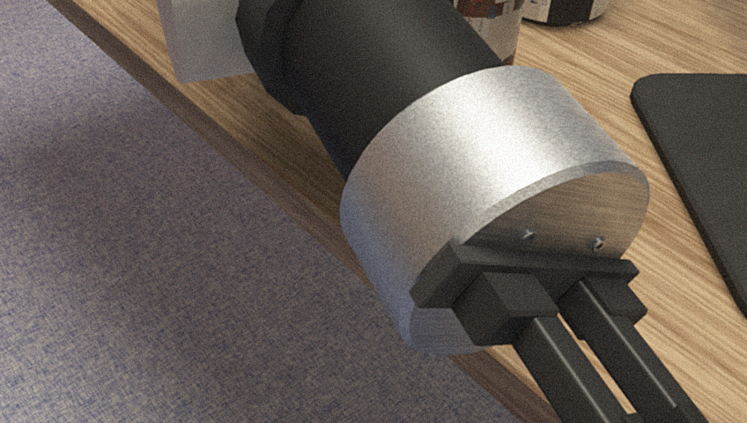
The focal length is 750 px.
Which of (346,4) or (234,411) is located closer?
(346,4)

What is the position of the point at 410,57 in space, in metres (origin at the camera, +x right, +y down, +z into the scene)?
(0.011, -0.045, 0.222)

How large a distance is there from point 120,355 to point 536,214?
49.00 inches

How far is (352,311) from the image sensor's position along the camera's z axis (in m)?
1.399

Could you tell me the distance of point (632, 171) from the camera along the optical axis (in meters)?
0.197

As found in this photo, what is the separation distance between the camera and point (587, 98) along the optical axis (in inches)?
19.23

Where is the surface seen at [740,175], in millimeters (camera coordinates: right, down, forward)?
(204, -20, 418)

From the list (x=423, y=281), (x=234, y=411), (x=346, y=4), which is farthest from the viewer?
(x=234, y=411)

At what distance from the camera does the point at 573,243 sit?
0.692ft

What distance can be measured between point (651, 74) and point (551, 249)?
13.03 inches

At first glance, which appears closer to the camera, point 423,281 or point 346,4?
point 423,281

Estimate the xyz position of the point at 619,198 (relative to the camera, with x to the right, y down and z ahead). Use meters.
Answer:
(0.066, -0.003, 0.203)

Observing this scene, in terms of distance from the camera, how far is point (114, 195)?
1616 millimetres

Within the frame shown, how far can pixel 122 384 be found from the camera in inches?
49.82

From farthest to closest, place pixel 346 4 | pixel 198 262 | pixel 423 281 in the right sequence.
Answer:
1. pixel 198 262
2. pixel 346 4
3. pixel 423 281

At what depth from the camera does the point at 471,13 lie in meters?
0.423

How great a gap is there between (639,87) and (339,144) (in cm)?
31.2

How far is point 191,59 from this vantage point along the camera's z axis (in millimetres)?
284

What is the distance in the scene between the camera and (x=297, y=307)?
55.22 inches

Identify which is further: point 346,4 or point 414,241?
point 346,4

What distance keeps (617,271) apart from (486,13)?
23.7 centimetres

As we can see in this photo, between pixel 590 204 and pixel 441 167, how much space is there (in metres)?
0.042

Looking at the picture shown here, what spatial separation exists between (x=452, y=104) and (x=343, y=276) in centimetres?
127.8
